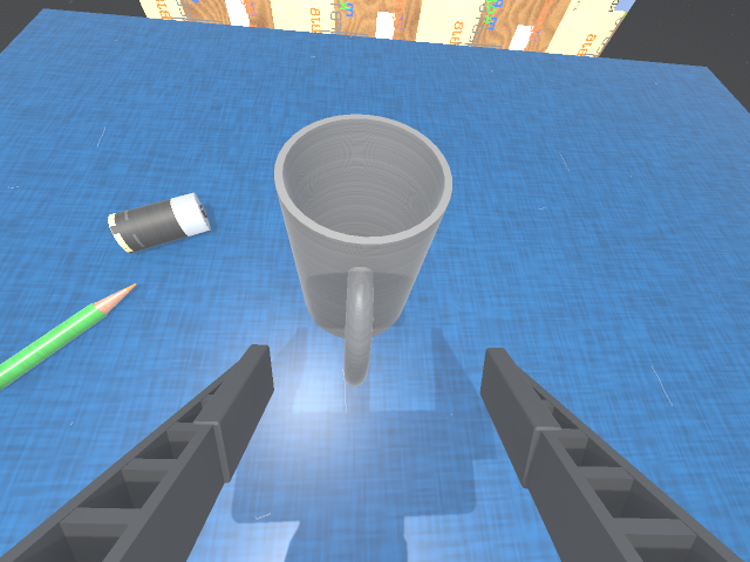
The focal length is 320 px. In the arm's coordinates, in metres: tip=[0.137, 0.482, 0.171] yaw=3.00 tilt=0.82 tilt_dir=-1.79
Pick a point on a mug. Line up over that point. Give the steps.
Mug: pixel (360, 199)
Going straight down, the gripper lands at: (364, 399)
Error right in the image ≈ -0.009 m
Error up in the image ≈ 0.100 m
Image right, in the arm's axes = (cos(yaw), sin(yaw)) = (cos(3.00), sin(3.00)) = (-0.990, 0.141)
Image up, in the arm's axes = (-sin(yaw), cos(yaw)) = (-0.141, -0.990)
Move = error right · image right + error up · image up = -0.009 · (-0.990, 0.141) + 0.100 · (-0.141, -0.990) = (-0.005, -0.100) m
Goal = tip + move = (0.137, 0.482) + (-0.005, -0.100) = (0.132, 0.382) m
Distance to move = √((-0.005)² + (-0.100)²) = 0.100 m
Lined up before moving (within 0.02 m)? 0.100 ≥ 0.02, so no
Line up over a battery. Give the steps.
Battery: pixel (158, 223)
Going straight down, the gripper lands at: (364, 399)
Error right in the image ≈ -0.133 m
Error up in the image ≈ 0.097 m
Image right, in the arm's axes = (cos(yaw), sin(yaw)) = (cos(3.00), sin(3.00)) = (-0.990, 0.141)
Image up, in the arm's axes = (-sin(yaw), cos(yaw)) = (-0.141, -0.990)
Move = error right · image right + error up · image up = -0.133 · (-0.990, 0.141) + 0.097 · (-0.141, -0.990) = (0.118, -0.115) m
Goal = tip + move = (0.137, 0.482) + (0.118, -0.115) = (0.255, 0.367) m
Distance to move = √(0.118² + (-0.115)²) = 0.165 m
Lined up before moving (within 0.02 m)? 0.165 ≥ 0.02, so no
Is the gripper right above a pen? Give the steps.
Pen: pixel (58, 337)
Going straight down, the gripper lands at: (364, 399)
Error right in the image ≈ -0.169 m
Error up in the image ≈ 0.025 m
Image right, in the arm's axes = (cos(yaw), sin(yaw)) = (cos(3.00), sin(3.00)) = (-0.990, 0.141)
Image up, in the arm's axes = (-sin(yaw), cos(yaw)) = (-0.141, -0.990)
Move = error right · image right + error up · image up = -0.169 · (-0.990, 0.141) + 0.025 · (-0.141, -0.990) = (0.164, -0.049) m
Goal = tip + move = (0.137, 0.482) + (0.164, -0.049) = (0.301, 0.433) m
Distance to move = √(0.164² + (-0.049)²) = 0.171 m
Lined up (within 0.02 m)? 0.171 ≥ 0.02, so no
